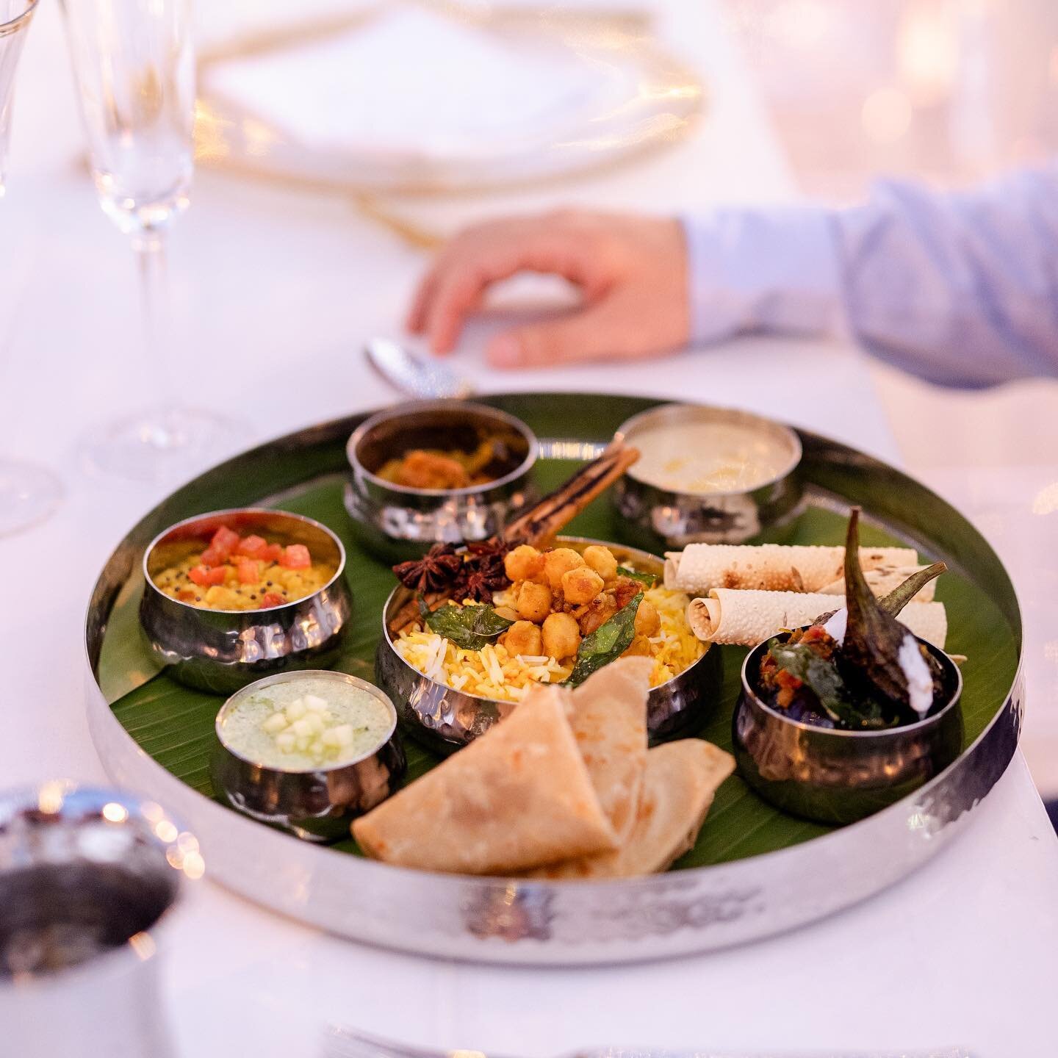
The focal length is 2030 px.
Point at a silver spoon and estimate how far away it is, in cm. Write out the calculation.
Pixel: (415, 372)
Opposite edges: (364, 349), (472, 396)
Apparent size = √((472 - 364)² + (396 - 349)²) = 118 px
True size ≈ 5.5 cm
Depth = focal length × true size / apparent size = 2030 × 5.5 / 118 = 94.6 cm
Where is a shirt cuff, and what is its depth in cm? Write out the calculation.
Pixel: (762, 272)
Opposite edges: (688, 272), (838, 270)
Apparent size = √((838 - 688)² + (272 - 270)²) = 150 px
True size ≈ 7.4 cm
Depth = focal length × true size / apparent size = 2030 × 7.4 / 150 = 100.1 cm
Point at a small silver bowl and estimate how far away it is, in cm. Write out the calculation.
Pixel: (480, 714)
Opposite edges: (384, 689), (721, 673)
Apparent size = √((721 - 384)² + (689 - 673)²) = 337 px
True size ≈ 11.4 cm
Depth = focal length × true size / apparent size = 2030 × 11.4 / 337 = 68.7 cm
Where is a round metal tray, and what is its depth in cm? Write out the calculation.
Pixel: (574, 908)
Opposite edges: (105, 762), (1006, 762)
Apparent size = 1006 - 105 = 901 px
True size ≈ 27.9 cm
Depth = focal length × true size / apparent size = 2030 × 27.9 / 901 = 62.9 cm
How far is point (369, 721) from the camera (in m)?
0.68
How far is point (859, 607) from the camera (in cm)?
66.7
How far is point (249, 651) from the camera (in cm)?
71.3
